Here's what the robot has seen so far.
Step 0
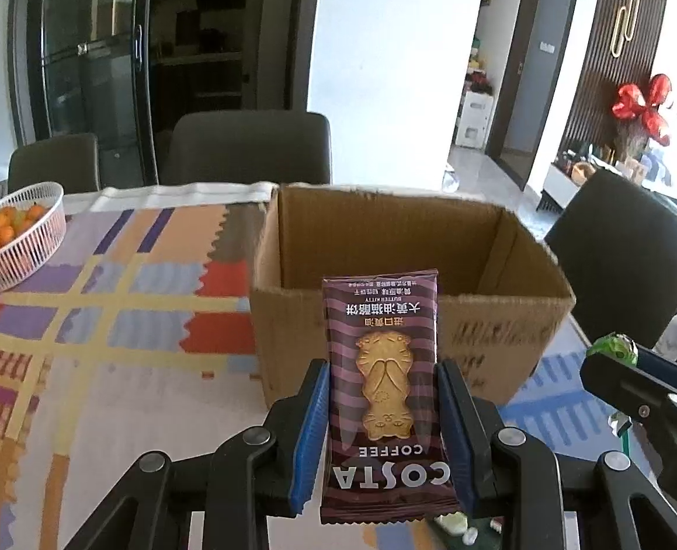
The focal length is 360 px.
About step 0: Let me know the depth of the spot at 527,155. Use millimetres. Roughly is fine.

approximately 3009 millimeters

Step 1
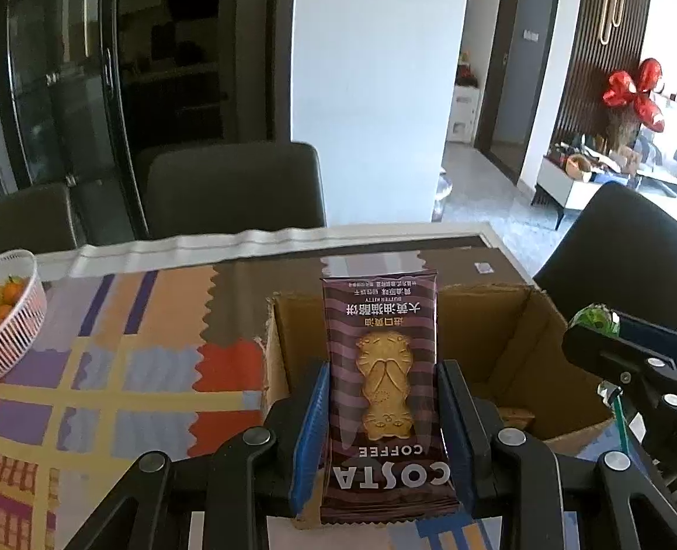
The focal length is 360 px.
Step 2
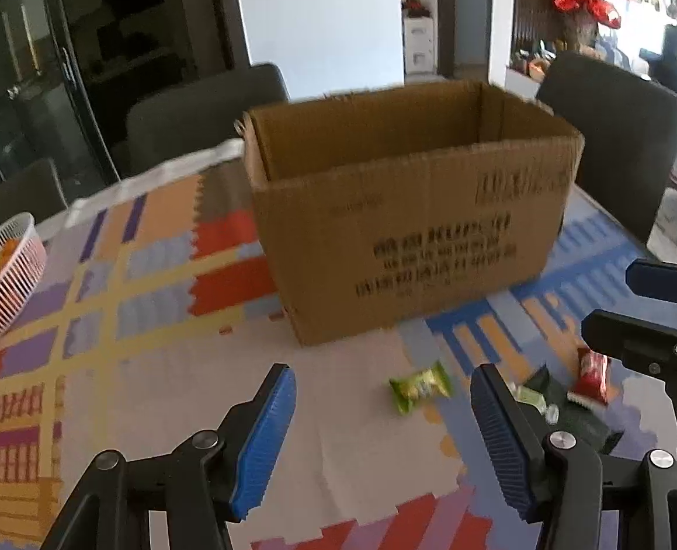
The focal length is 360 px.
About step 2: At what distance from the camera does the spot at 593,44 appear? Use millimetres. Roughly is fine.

approximately 1730 millimeters

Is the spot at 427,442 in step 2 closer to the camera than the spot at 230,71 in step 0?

yep

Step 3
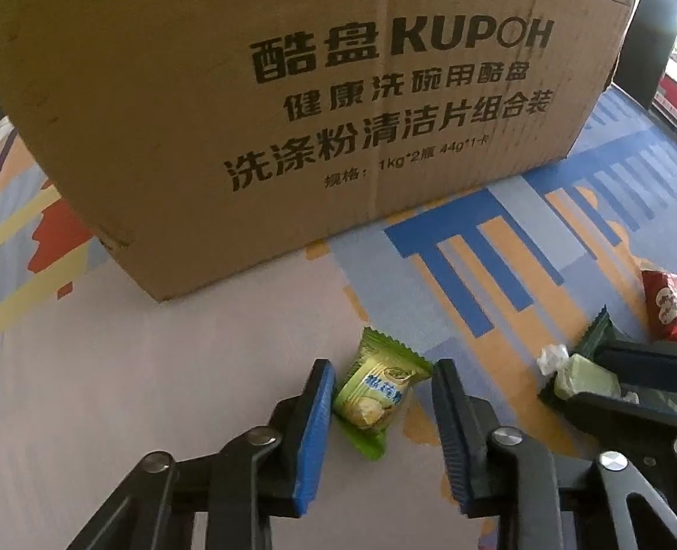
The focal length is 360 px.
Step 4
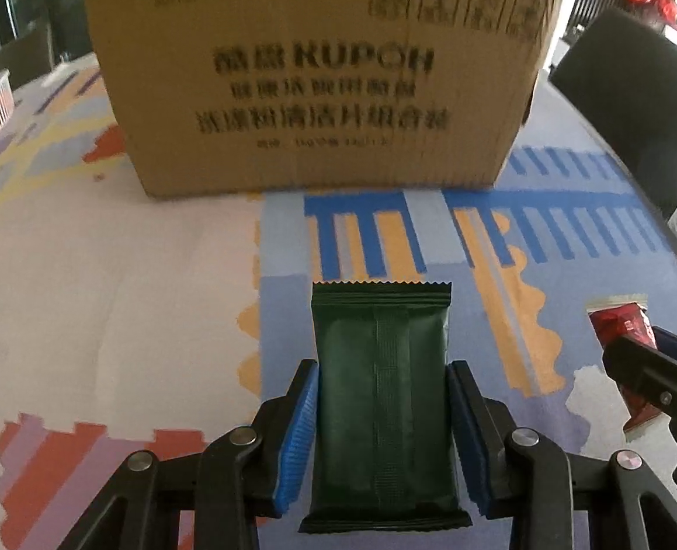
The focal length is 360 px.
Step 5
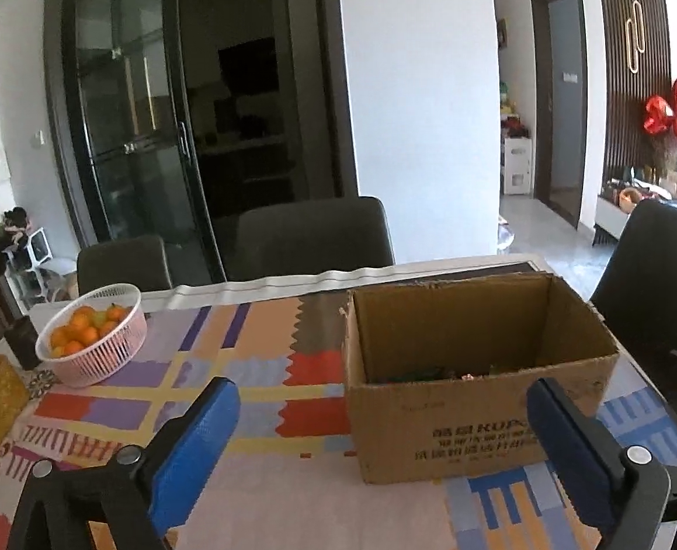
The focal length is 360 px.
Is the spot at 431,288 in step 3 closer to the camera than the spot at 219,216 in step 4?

yep

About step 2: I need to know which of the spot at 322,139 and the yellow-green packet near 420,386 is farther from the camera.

the spot at 322,139

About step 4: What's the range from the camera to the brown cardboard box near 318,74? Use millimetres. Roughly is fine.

approximately 149 millimeters

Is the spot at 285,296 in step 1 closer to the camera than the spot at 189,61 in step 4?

nope

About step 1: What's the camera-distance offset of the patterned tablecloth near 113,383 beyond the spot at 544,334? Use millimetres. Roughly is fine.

approximately 93 millimeters

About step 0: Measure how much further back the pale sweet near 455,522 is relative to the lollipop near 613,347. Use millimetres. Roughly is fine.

approximately 91 millimeters

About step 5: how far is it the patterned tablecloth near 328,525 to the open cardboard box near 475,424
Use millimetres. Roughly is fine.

approximately 173 millimeters

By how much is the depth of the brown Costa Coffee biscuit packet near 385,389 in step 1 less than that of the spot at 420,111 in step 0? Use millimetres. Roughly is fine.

1170 millimeters

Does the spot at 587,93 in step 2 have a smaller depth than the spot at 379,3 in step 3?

nope

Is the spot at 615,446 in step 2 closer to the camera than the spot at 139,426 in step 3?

nope

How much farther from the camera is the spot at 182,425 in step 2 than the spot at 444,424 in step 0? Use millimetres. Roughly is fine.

158 millimeters

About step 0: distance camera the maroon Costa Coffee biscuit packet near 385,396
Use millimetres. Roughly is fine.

approximately 111 millimeters

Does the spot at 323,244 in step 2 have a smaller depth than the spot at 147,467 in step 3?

nope

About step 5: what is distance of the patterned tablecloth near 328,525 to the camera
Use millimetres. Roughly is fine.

approximately 284 millimeters

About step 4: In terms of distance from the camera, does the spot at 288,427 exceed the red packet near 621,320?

nope

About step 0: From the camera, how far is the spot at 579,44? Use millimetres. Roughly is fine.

approximately 1649 millimeters

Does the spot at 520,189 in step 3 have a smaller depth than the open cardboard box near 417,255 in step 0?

yep

